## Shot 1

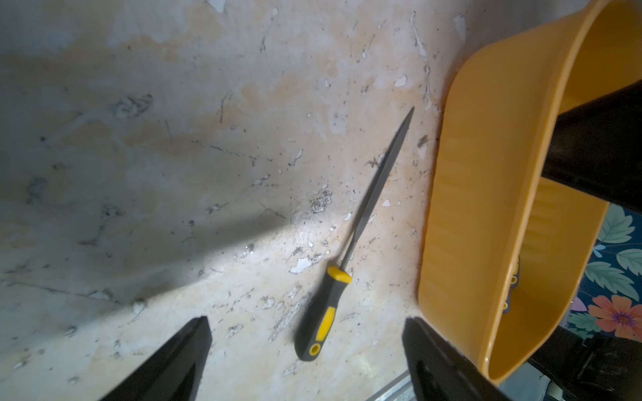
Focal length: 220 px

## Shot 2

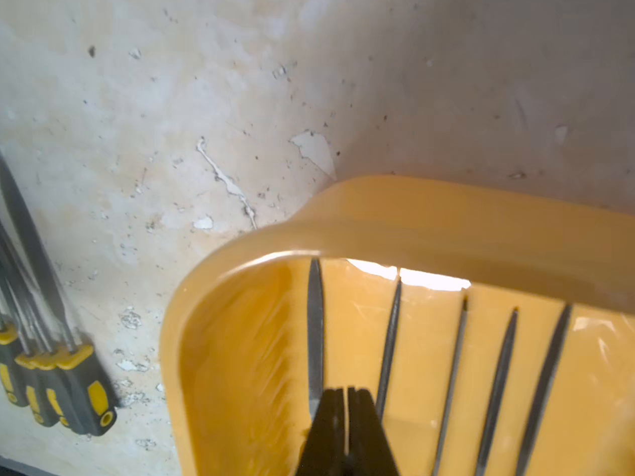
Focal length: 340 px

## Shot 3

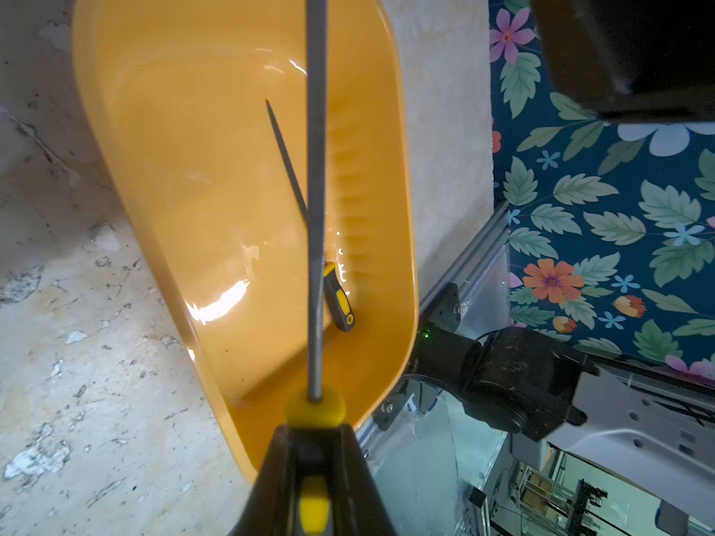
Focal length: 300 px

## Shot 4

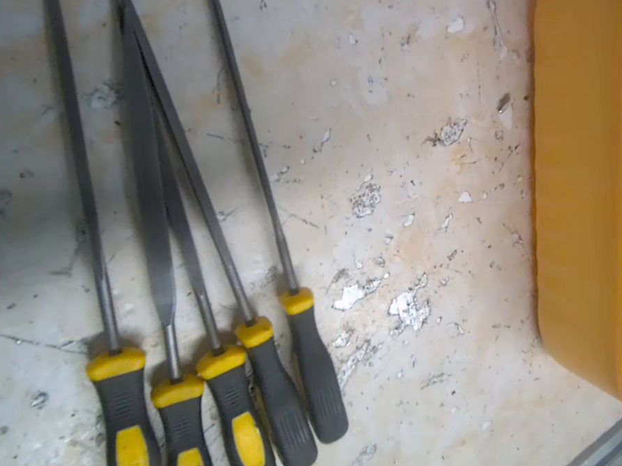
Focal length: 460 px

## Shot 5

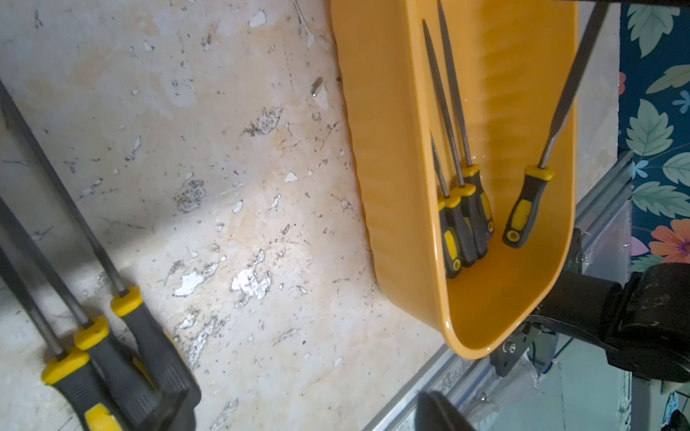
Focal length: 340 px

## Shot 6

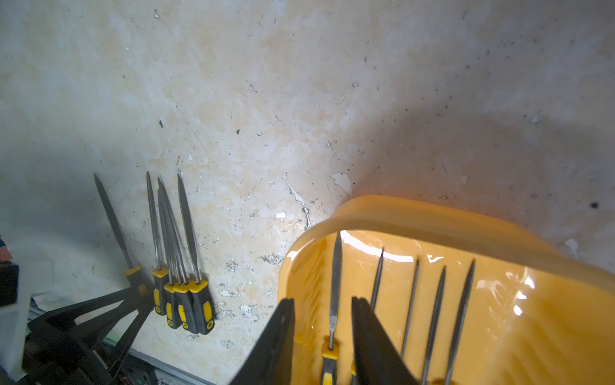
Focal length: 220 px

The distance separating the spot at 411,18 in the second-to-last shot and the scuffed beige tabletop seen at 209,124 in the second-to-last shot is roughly 10.0 cm.
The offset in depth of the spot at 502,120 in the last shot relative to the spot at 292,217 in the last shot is -6.2 cm.
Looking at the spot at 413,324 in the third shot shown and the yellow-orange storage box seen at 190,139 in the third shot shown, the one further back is the spot at 413,324 in the third shot shown.
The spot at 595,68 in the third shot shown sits 7.0 cm from the camera.
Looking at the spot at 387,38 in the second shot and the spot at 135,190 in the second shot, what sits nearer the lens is the spot at 387,38 in the second shot.
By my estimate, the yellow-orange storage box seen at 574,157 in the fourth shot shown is 20.2 cm from the camera.
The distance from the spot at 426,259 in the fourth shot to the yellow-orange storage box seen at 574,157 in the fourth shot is 8.6 cm.
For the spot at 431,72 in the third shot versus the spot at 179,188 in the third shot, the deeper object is the spot at 431,72 in the third shot.
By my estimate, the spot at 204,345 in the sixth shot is 29.2 cm from the camera.
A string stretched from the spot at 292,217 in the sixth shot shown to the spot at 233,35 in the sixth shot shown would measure 13.6 cm.
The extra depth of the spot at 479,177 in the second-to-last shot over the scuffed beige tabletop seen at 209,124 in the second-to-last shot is 12.9 cm.
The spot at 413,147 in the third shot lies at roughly 32.7 cm from the camera.
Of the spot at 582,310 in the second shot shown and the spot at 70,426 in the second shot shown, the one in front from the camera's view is the spot at 582,310 in the second shot shown.
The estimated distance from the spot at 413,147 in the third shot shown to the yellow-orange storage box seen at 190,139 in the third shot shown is 23.3 cm.
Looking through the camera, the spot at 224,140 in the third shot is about 17.0 cm away.
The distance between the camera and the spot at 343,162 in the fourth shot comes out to 19.8 cm.
